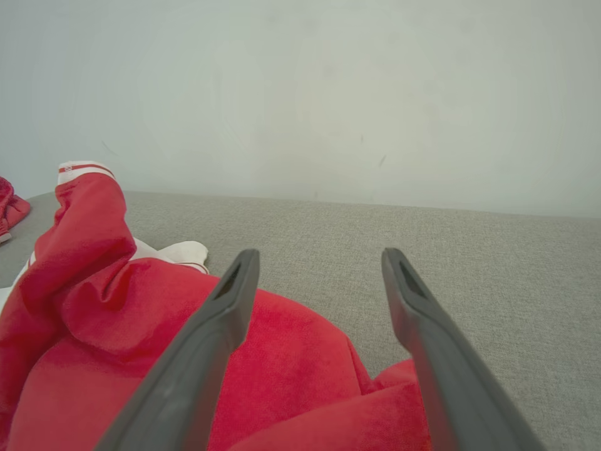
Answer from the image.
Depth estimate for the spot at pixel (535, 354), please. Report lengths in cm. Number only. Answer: 17.2
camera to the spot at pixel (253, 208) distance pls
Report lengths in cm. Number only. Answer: 38.1
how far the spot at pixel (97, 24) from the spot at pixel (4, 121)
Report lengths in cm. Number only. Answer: 41.1
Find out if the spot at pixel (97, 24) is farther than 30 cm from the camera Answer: Yes
